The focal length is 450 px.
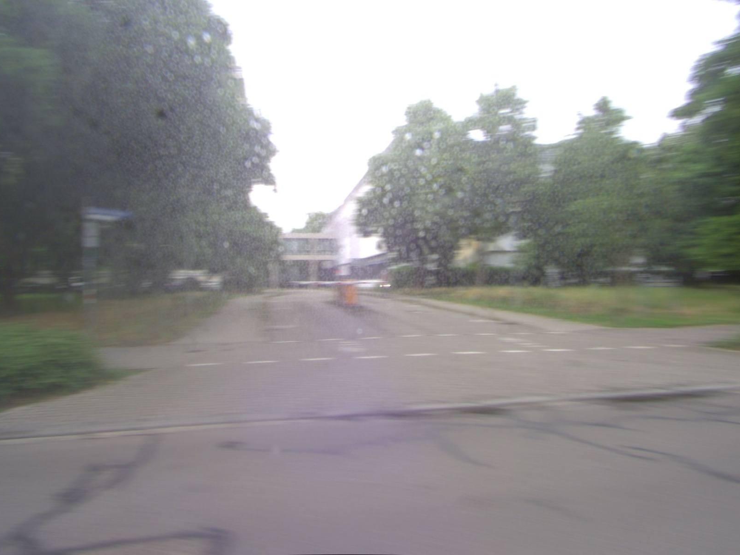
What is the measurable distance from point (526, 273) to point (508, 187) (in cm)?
1570

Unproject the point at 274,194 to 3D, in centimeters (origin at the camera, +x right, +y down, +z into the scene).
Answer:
(-486, -404, 2294)

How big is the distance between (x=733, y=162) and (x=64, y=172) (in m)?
26.0

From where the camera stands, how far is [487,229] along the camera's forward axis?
2568cm

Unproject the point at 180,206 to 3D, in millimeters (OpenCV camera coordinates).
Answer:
(-8785, -3154, 20597)

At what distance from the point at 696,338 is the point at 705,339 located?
17cm

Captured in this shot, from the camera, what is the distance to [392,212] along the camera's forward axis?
1198 inches

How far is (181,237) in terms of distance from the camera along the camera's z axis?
26785 mm

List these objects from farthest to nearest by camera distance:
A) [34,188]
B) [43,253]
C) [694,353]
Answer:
[43,253]
[34,188]
[694,353]

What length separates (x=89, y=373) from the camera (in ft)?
20.8

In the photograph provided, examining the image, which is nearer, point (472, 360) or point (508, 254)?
point (472, 360)

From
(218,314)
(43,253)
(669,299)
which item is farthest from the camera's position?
(43,253)

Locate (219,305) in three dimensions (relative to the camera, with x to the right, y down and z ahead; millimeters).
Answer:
(-7054, 1272, 20911)

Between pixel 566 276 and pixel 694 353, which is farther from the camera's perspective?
pixel 566 276

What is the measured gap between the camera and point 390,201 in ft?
112

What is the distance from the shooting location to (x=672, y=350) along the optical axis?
9935 mm

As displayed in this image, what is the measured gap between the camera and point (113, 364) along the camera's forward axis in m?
7.59

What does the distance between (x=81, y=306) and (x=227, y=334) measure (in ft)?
22.9

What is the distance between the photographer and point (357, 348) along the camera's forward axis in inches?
380

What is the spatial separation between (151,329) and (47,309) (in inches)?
255

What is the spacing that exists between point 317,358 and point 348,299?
37.8 feet

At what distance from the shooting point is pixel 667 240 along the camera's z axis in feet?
84.7

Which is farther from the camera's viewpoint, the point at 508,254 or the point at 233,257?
the point at 508,254
